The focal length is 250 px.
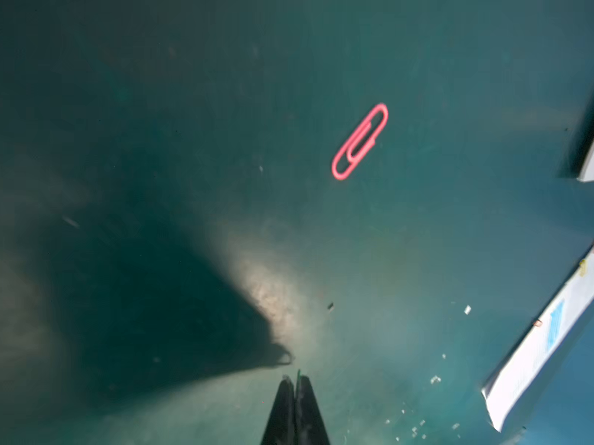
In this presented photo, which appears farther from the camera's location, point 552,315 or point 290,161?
point 552,315

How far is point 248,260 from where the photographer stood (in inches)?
3.22

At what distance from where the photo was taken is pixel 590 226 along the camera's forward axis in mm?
266

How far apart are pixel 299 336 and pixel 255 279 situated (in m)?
0.04

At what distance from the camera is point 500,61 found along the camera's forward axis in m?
0.11

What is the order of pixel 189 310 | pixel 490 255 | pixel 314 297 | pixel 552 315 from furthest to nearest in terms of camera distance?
pixel 552 315 > pixel 490 255 > pixel 314 297 > pixel 189 310

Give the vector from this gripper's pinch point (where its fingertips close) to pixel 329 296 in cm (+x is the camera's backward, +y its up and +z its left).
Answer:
(-1.5, 2.7, -1.5)

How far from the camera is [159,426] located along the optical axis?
0.08 metres

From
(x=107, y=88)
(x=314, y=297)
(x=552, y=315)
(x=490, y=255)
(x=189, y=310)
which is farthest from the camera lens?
(x=552, y=315)

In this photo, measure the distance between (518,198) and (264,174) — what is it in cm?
17.6

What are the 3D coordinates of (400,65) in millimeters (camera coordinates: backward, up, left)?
(-89, 49, -35)

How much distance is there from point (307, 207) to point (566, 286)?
394 millimetres

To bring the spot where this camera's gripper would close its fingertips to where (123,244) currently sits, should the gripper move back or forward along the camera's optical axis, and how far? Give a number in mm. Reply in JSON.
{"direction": "back", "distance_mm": 28}

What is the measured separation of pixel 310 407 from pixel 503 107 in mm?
150

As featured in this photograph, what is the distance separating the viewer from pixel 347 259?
0.342 ft

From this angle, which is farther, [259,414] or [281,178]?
[259,414]

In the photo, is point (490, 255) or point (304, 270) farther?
point (490, 255)

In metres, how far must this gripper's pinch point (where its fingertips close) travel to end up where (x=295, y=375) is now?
0.02

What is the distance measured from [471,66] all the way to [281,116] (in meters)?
0.09

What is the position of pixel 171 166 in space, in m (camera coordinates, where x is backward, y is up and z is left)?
(-0.064, 0.013, 0.032)

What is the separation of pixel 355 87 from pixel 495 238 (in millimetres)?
150

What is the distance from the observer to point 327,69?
76 mm

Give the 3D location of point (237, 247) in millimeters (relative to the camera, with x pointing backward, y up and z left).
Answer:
(-78, -8, 19)

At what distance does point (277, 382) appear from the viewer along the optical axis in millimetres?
106

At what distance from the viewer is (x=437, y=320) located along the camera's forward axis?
0.538ft

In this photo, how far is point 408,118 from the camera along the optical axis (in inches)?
3.84

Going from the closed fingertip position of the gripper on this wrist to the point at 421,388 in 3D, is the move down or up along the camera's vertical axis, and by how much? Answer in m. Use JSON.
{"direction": "down", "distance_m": 0.066}
